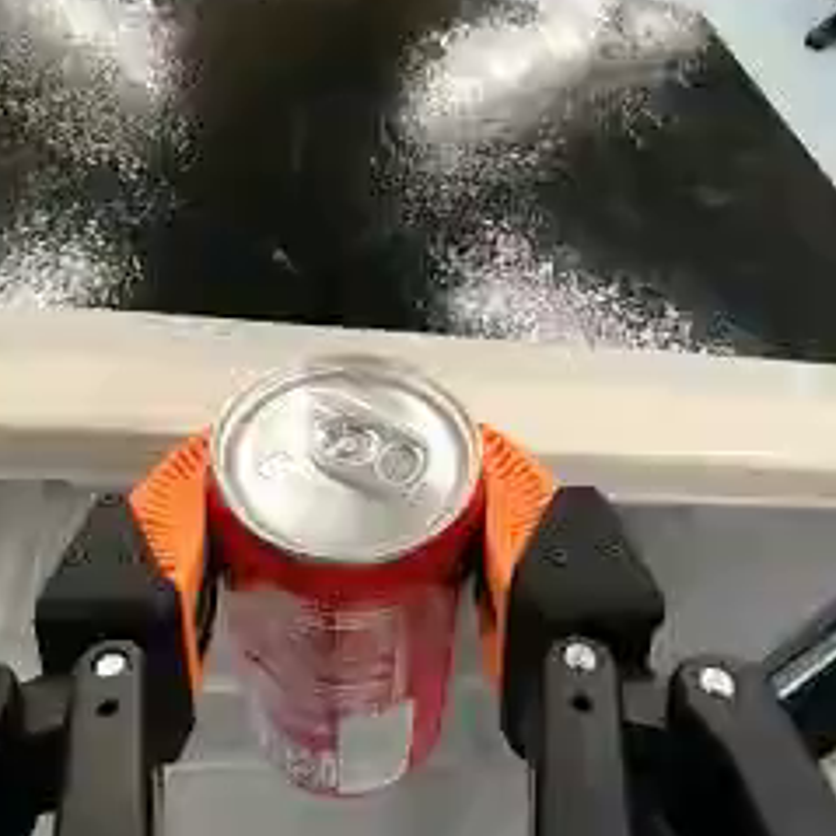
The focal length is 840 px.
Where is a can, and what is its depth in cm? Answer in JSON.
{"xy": [351, 484], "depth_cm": 16.7}
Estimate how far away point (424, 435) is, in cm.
17.6
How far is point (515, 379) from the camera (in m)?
0.286
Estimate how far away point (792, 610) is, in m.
0.376
